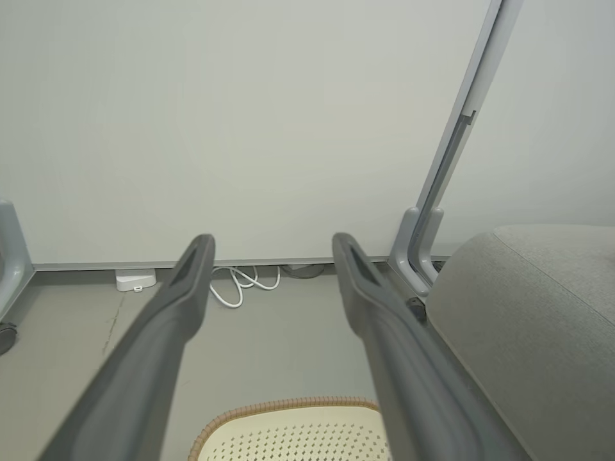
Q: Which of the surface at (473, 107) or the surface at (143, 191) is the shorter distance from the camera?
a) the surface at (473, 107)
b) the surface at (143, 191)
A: b)
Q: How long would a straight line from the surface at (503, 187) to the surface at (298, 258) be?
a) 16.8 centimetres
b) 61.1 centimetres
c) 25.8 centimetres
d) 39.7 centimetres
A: b)
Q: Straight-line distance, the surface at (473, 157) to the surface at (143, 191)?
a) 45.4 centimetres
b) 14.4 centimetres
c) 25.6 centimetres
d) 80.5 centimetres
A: d)
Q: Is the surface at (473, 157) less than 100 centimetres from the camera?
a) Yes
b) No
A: a)
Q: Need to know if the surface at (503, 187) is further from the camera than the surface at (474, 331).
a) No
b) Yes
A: b)
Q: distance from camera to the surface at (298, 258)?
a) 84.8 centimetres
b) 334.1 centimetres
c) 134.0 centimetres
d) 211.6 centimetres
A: a)
